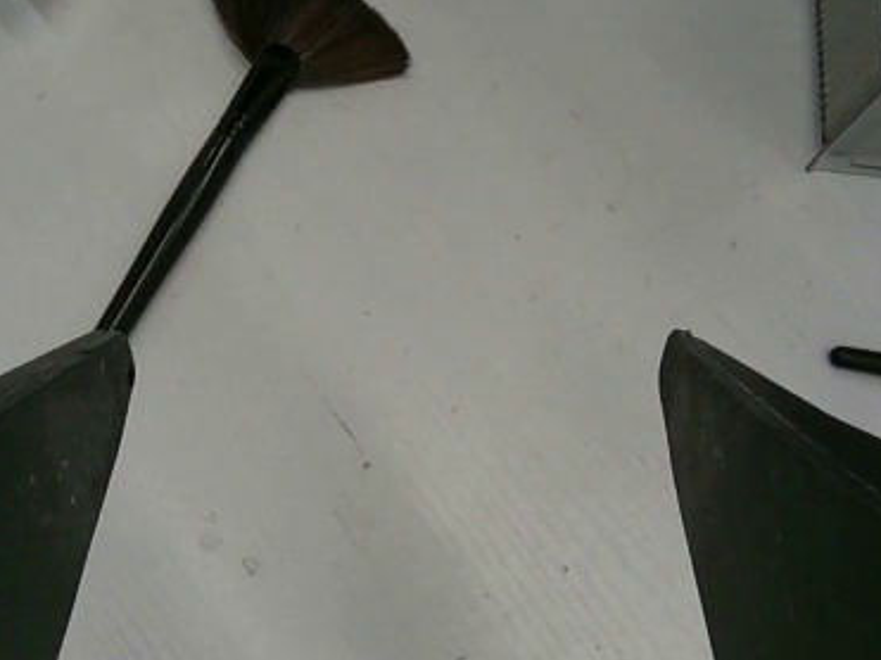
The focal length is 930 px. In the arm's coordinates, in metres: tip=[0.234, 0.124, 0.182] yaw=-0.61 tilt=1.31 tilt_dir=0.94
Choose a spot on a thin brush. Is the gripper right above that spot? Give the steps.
Thin brush: pixel (298, 22)
Where the gripper would land: (365, 517)
Gap right in the image ≈ -0.034 m
Gap up in the image ≈ 0.183 m
Image right, in the arm's axes = (cos(yaw), sin(yaw)) = (cos(-0.61), sin(-0.61)) = (0.820, -0.573)
Image up, in the arm's axes = (-sin(yaw), cos(yaw)) = (0.573, 0.820)
Move = gap right * image right + gap up * image up = -0.034 * (0.820, -0.573) + 0.183 * (0.573, 0.820) = (0.077, 0.170) m
Target = tip + move = (0.234, 0.124) + (0.077, 0.170) = (0.311, 0.294) m
Distance to move = sqrt(0.077^2 + 0.170^2) = 0.187 m
Lined up (within 0.02 m)? 0.187 >= 0.02, so no
